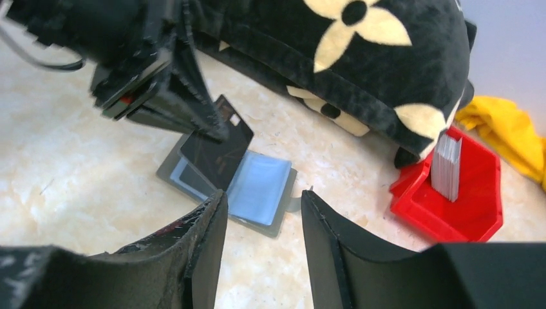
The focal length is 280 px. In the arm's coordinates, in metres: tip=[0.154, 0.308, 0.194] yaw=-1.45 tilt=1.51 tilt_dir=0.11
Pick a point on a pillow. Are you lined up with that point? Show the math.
Pillow: at (366, 58)
Going straight down, the gripper lands at: (219, 277)
Gap right in the picture ≈ 0.156 m
Gap up in the picture ≈ 0.269 m
Picture right, in the arm's axes = (cos(yaw), sin(yaw)) = (cos(-1.45), sin(-1.45)) = (0.121, -0.993)
Picture up, in the arm's axes = (-sin(yaw), cos(yaw)) = (0.993, 0.121)
Move = gap right × picture right + gap up × picture up = 0.156 × (0.121, -0.993) + 0.269 × (0.993, 0.121) = (0.286, -0.122) m
New position = tip + move = (0.154, 0.308) + (0.286, -0.122) = (0.440, 0.186) m
Length of the move = √(0.286² + (-0.122)²) = 0.311 m
Lined up (within 0.02 m)? 0.311 ≥ 0.02, so no
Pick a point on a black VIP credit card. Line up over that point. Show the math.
Black VIP credit card: at (215, 157)
Going straight down, the gripper lands at: (219, 277)
Gap right in the picture ≈ -0.027 m
Gap up in the picture ≈ 0.069 m
Picture right, in the arm's axes = (cos(yaw), sin(yaw)) = (cos(-1.45), sin(-1.45)) = (0.121, -0.993)
Picture up, in the arm's axes = (-sin(yaw), cos(yaw)) = (0.993, 0.121)
Move = gap right × picture right + gap up × picture up = -0.027 × (0.121, -0.993) + 0.069 × (0.993, 0.121) = (0.065, 0.035) m
New position = tip + move = (0.154, 0.308) + (0.065, 0.035) = (0.219, 0.343) m
Length of the move = √(0.065² + 0.035²) = 0.074 m
Lined up before moving (within 0.02 m)? 0.074 ≥ 0.02, so no
